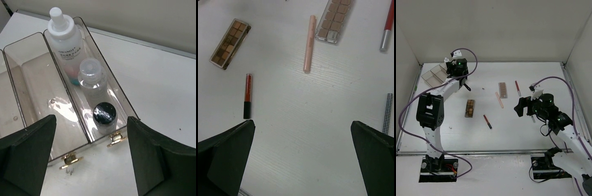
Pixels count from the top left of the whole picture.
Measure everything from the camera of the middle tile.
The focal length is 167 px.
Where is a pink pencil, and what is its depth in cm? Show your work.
Position in the image: (309, 44)
Endpoints: (306, 73), (313, 15)
Size in pixels = √((313 - 306)² + (73 - 15)²) = 58 px
Actual size ≈ 13.3 cm
Distance = focal length · actual size / size in pixels = 167 · 13.3 / 58 = 38.3 cm
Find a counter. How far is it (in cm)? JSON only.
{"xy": [294, 143], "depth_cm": 32.9}
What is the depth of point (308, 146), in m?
0.321
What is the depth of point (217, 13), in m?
0.454
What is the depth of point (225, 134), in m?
0.107
